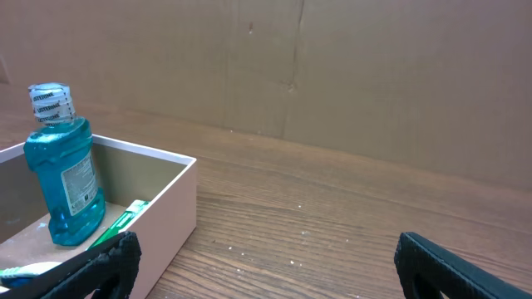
(1) How far away along the pointing direction is the bottle located at (58,145) from the gripper fingertips?
Solution: Roughly 15.9 cm.
(2) By how much, and which way, is the bottle located at (58,145) off to the side of the gripper?
Solution: Left by 19.6 cm.
